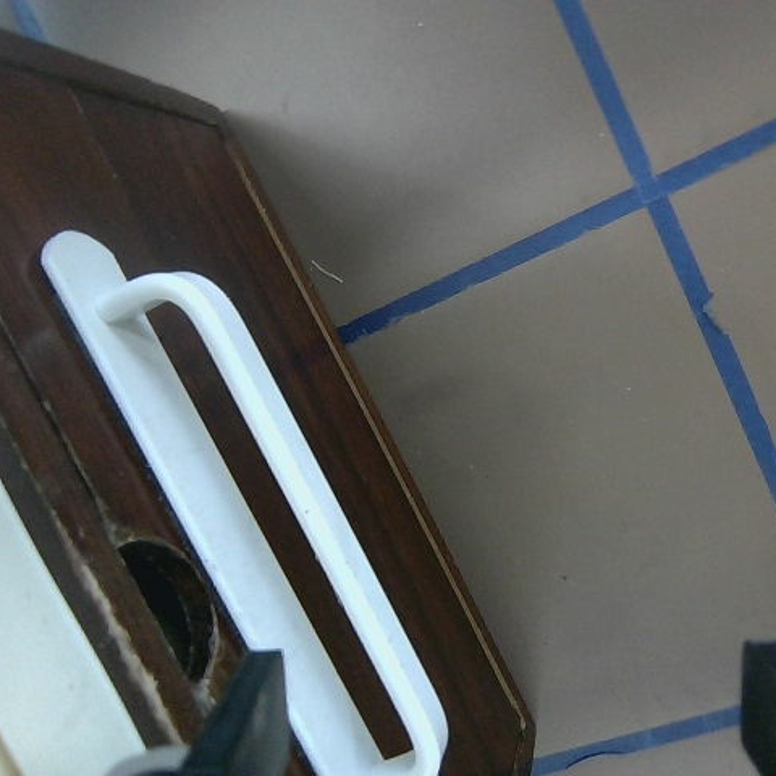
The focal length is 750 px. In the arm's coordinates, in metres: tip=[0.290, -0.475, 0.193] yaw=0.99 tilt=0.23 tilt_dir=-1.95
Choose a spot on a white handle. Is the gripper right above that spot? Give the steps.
White handle: at (105, 306)
Spot straight below the gripper: (572, 452)
Gap right in the picture ≈ -0.116 m
Gap up in the picture ≈ 0.077 m
Picture right, in the arm's axes = (cos(yaw), sin(yaw)) = (cos(0.99), sin(0.99)) = (0.549, 0.836)
Picture up, in the arm's axes = (-sin(yaw), cos(yaw)) = (-0.836, 0.549)
Move = gap right × picture right + gap up × picture up = -0.116 × (0.549, 0.836) + 0.077 × (-0.836, 0.549) = (-0.128, -0.055) m
New position = tip + move = (0.290, -0.475) + (-0.128, -0.055) = (0.162, -0.530) m
Length of the move = √((-0.128)² + (-0.055)²) = 0.139 m
Lined up (within 0.02 m)? 0.139 ≥ 0.02, so no
